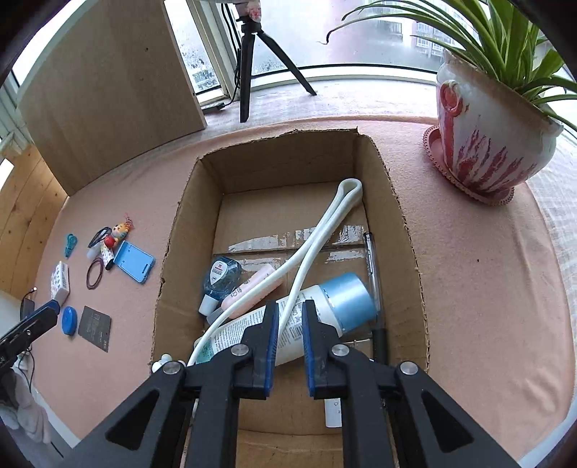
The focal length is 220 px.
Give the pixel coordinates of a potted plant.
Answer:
[483, 136]

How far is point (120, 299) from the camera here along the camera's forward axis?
0.729 feet

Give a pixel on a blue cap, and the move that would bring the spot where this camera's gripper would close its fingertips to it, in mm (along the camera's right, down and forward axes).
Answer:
(349, 301), offset (40, -1, 18)

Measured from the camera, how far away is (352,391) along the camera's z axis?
56 mm

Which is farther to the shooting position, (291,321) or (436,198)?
(436,198)

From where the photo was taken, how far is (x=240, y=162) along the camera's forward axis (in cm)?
21.2

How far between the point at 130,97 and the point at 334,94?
39.5cm

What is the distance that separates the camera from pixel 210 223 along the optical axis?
219 millimetres

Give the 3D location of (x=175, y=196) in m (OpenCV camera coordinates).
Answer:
(-0.160, -0.075, 0.277)

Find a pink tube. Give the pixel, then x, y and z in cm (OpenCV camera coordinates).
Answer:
[248,287], at (-3.3, 3.0, 17.4)

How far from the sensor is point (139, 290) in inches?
8.74

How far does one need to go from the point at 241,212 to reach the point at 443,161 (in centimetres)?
26.7

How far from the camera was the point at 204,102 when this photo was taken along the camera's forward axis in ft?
1.32

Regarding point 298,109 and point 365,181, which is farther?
point 298,109

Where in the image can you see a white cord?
(324, 223)

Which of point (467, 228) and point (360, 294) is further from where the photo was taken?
point (467, 228)

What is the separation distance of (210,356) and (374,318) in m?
0.13

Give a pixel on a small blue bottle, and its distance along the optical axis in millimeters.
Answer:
(221, 277), 185 millimeters

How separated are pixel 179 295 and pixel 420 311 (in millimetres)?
171

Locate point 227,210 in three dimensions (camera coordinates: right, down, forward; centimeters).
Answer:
(-6.9, -4.4, 23.8)

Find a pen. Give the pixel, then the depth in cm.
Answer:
(371, 266), 17.7 cm

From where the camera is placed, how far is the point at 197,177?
0.20 meters

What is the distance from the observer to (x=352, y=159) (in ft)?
0.67
